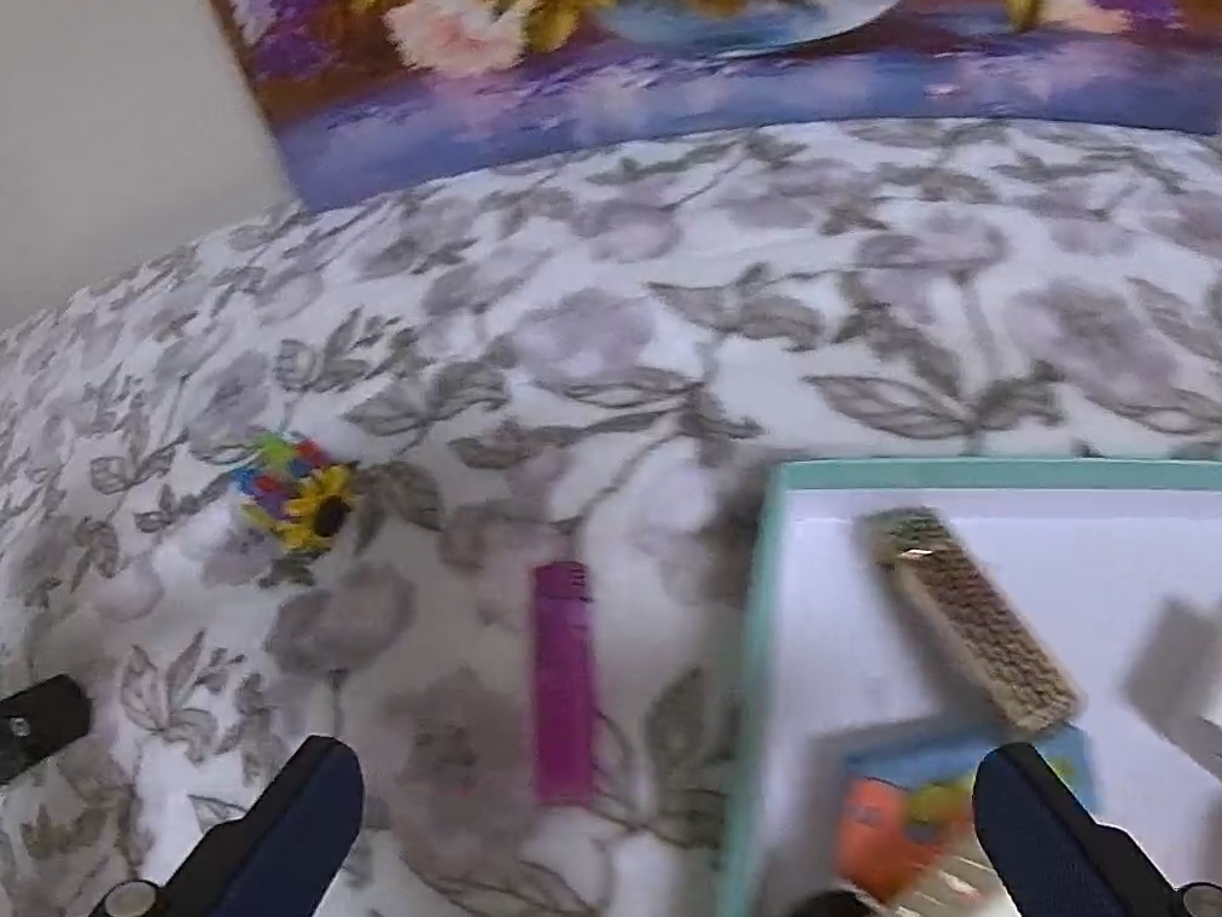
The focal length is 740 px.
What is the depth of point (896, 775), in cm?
17.6
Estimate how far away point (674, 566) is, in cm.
24.3
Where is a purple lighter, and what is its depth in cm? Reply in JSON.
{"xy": [564, 653], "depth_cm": 22.7}
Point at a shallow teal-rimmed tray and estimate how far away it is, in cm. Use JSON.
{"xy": [1041, 521], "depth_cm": 21.8}
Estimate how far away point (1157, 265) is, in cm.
26.2
